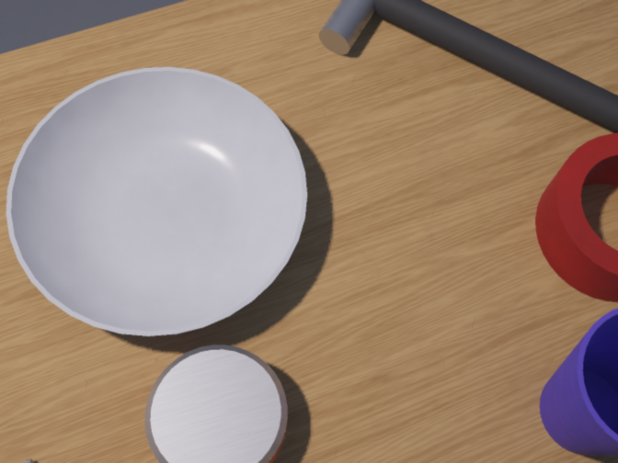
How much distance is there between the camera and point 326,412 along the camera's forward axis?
1.690 ft

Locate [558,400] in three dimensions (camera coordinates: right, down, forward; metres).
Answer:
(0.148, 0.101, 0.466)

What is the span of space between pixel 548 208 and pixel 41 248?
13.37 inches

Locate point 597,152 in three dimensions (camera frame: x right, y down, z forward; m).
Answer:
(0.199, -0.055, 0.540)

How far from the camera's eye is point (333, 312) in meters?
0.54

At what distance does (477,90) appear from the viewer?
2.003 ft

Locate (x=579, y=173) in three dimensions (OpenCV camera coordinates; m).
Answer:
(0.184, -0.040, 0.533)

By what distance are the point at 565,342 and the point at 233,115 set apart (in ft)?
0.92

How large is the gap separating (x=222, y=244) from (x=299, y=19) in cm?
20.0

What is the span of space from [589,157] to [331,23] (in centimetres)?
21.4

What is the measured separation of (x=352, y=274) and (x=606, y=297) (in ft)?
0.58

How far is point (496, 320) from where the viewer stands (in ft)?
1.78

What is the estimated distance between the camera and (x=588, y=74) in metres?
0.62

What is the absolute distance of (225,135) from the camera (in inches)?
22.54

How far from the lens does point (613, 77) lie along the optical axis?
62.0cm

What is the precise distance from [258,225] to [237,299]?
6.4 cm

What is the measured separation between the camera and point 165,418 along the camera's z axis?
0.48 m

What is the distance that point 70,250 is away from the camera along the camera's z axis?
0.54m
